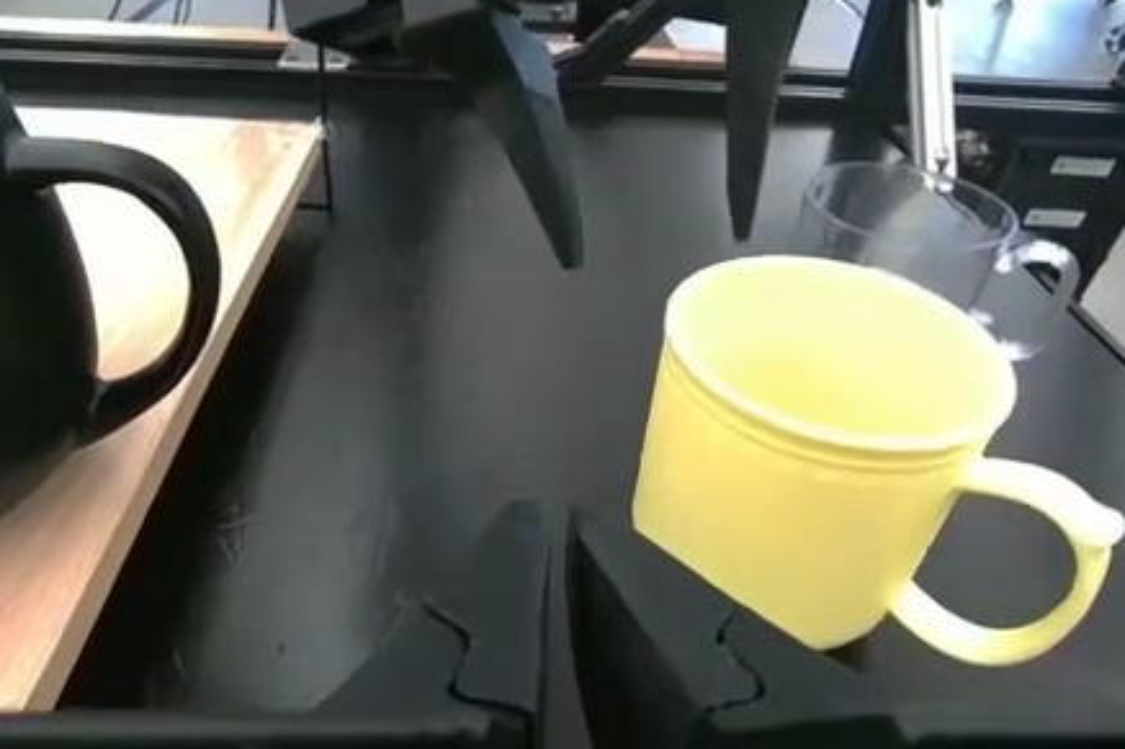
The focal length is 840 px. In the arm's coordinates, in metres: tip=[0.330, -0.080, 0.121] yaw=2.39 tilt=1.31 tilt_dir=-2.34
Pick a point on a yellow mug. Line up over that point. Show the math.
Yellow mug: pixel (837, 382)
Where the gripper would land: below the picture
Error right in the picture ≈ 0.094 m
Error up in the picture ≈ 0.116 m
Picture right, in the arm's axes = (cos(yaw), sin(yaw)) = (cos(2.39), sin(2.39)) = (-0.731, 0.683)
Picture up, in the arm's axes = (-sin(yaw), cos(yaw)) = (-0.683, -0.731)
Move = error right · picture right + error up · picture up = 0.094 · (-0.731, 0.683) + 0.116 · (-0.683, -0.731) = (-0.148, -0.021) m
Goal = tip + move = (0.330, -0.080) + (-0.148, -0.021) = (0.182, -0.101) m
Length of the move = √((-0.148)² + (-0.021)²) = 0.149 m
Lined up before the move (within 0.02 m)? 0.149 ≥ 0.02, so no
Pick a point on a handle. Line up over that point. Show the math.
Handle: pixel (47, 160)
Where the gripper would land: below the picture
Error right in the picture ≈ -0.108 m
Error up in the picture ≈ 0.103 m
Picture right, in the arm's axes = (cos(yaw), sin(yaw)) = (cos(2.39), sin(2.39)) = (-0.731, 0.683)
Picture up, in the arm's axes = (-sin(yaw), cos(yaw)) = (-0.683, -0.731)
Move = error right · picture right + error up · picture up = -0.108 · (-0.731, 0.683) + 0.103 · (-0.683, -0.731) = (0.009, -0.149) m
Goal = tip + move = (0.330, -0.080) + (0.009, -0.149) = (0.339, -0.229) m
Length of the move = √(0.009² + (-0.149)²) = 0.149 m
Lined up before the move (within 0.02 m)? 0.149 ≥ 0.02, so no
